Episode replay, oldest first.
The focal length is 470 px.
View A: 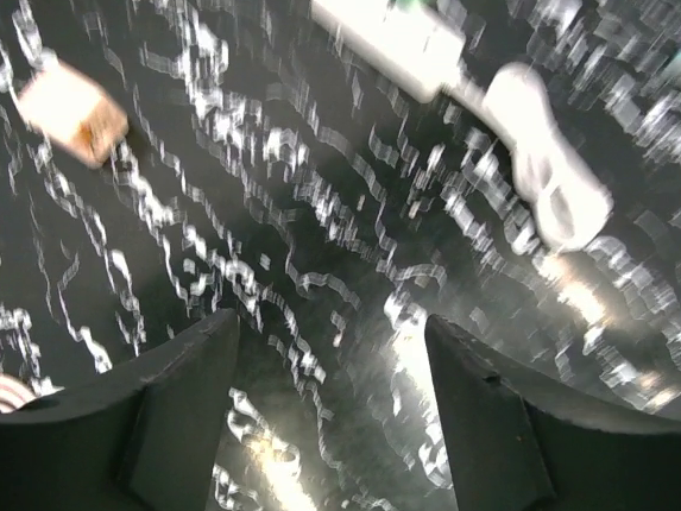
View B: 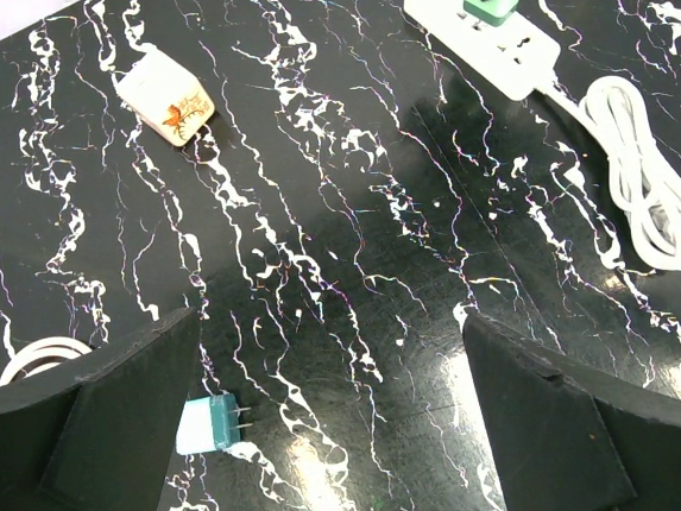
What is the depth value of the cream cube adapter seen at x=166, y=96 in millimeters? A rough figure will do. 412
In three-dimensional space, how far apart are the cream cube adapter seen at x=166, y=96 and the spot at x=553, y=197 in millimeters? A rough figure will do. 351
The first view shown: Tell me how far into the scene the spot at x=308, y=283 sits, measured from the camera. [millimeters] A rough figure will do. 412
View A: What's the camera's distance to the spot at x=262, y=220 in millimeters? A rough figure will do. 426
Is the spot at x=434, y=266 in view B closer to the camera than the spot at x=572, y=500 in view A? nope
